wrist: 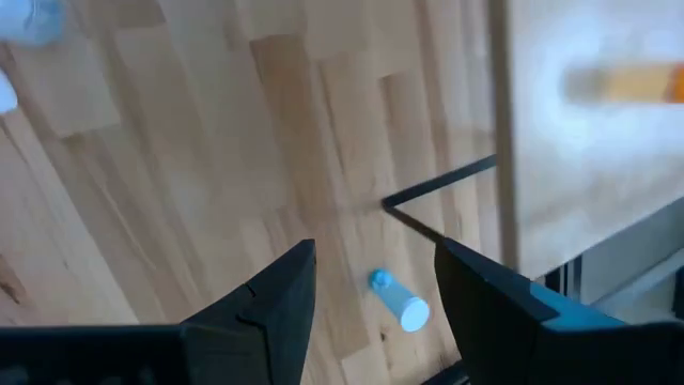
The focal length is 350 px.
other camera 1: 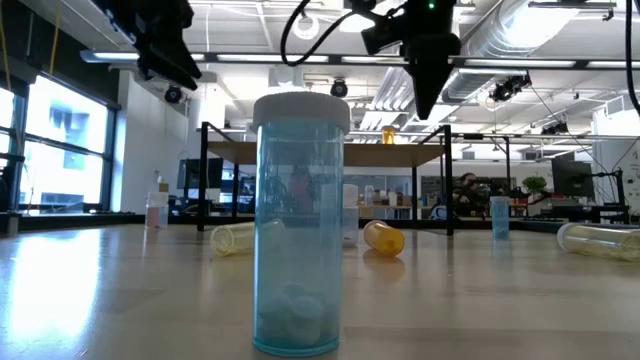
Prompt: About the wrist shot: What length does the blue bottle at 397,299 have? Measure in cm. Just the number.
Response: 6.7

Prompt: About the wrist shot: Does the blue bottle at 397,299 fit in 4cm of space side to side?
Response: Yes

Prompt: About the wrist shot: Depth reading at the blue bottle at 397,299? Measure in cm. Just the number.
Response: 28.0

